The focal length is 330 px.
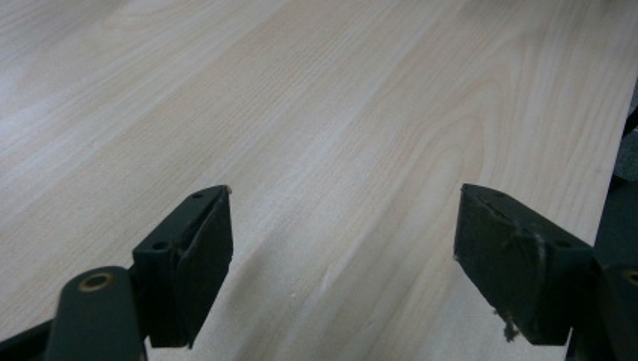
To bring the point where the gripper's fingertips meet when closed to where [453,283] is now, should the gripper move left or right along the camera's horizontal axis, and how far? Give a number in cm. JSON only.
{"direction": "right", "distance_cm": 3.7}

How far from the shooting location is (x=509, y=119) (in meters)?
0.156

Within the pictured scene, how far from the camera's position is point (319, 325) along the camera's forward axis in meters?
0.106

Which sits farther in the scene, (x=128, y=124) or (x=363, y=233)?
(x=128, y=124)

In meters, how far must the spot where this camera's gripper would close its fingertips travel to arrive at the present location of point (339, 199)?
0.018

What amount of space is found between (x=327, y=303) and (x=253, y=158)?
66 mm

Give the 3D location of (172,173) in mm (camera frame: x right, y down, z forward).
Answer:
(-59, -2, 133)

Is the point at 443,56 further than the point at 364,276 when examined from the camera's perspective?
Yes

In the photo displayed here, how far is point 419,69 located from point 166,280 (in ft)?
0.513

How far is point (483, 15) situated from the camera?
19.7 cm

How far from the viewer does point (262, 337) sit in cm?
10.3

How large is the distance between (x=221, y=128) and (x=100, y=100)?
6.2cm

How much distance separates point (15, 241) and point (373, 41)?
18.3 cm

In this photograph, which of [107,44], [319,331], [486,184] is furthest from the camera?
[107,44]

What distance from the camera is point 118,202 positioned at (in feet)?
0.412

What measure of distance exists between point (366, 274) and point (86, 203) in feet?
0.359

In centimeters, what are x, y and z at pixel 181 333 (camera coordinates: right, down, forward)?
(-2.7, 3.0, 6.4)

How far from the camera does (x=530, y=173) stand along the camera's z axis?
0.140 m

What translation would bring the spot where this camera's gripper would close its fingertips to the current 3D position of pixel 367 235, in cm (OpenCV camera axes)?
(0.8, 1.4, 1.0)

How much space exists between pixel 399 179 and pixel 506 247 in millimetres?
65

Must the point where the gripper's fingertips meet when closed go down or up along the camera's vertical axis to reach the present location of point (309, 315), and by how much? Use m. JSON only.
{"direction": "down", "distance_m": 0.038}

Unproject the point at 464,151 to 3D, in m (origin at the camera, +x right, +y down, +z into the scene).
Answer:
(0.065, -0.013, 0.145)

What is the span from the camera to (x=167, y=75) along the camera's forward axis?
161 millimetres

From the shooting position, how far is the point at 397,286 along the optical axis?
11.3 cm

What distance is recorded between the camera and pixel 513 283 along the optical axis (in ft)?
0.233

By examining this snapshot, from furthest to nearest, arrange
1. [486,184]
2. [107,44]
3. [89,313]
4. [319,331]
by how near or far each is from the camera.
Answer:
1. [107,44]
2. [486,184]
3. [319,331]
4. [89,313]

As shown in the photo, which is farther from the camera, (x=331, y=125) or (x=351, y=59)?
(x=351, y=59)
